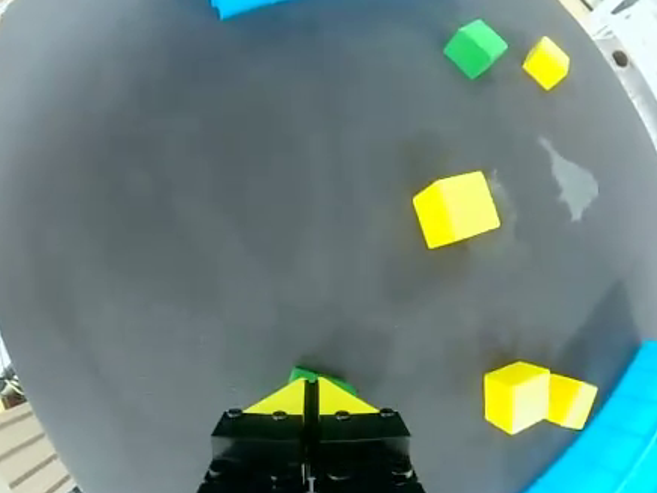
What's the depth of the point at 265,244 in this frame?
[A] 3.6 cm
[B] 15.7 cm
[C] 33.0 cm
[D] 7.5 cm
B
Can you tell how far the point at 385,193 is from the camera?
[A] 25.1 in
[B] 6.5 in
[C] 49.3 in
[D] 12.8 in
B
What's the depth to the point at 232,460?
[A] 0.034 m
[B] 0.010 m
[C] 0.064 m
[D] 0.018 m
C
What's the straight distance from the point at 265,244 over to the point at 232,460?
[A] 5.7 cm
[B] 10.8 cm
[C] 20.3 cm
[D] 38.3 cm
B
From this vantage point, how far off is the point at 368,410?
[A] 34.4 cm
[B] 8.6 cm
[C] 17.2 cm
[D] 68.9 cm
B
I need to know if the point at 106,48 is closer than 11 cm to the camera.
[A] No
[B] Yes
A
